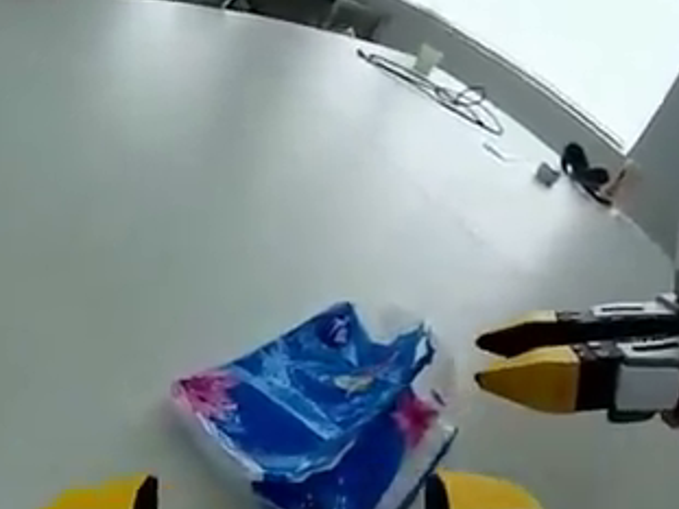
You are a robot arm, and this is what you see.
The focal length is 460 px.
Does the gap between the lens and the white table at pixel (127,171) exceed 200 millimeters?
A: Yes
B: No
A
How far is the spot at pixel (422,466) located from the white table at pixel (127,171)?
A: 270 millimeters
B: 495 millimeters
A
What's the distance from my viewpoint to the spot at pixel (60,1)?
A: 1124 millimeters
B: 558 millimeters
B
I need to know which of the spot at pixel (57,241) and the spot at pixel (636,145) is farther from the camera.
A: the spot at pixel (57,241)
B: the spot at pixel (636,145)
B
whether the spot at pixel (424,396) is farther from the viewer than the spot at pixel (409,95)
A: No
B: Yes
A
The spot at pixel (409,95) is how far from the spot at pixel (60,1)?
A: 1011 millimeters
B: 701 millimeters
B
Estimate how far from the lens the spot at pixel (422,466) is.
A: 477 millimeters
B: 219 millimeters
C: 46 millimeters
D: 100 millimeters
B
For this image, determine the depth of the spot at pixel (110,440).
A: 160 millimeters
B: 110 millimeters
A
